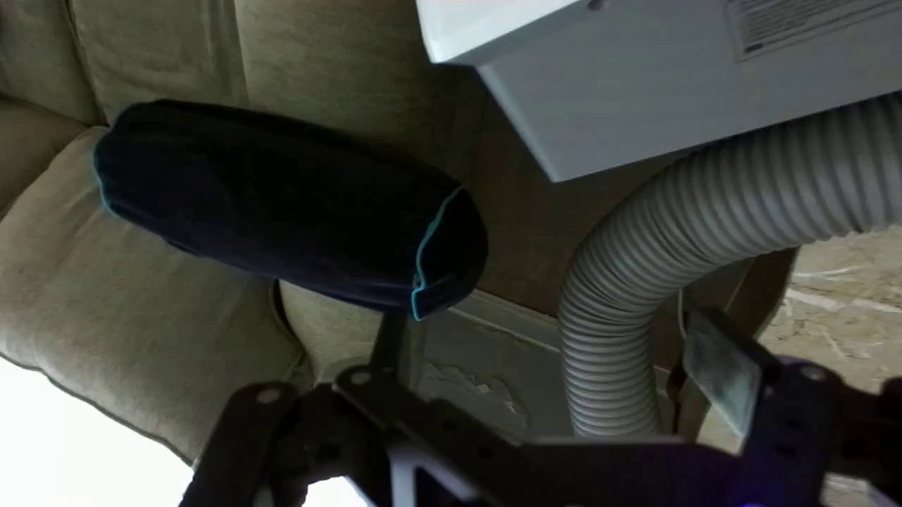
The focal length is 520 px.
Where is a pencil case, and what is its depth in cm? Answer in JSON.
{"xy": [289, 208], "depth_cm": 48.1}
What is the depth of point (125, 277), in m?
0.82
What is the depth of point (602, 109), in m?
0.34
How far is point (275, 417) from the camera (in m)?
0.10
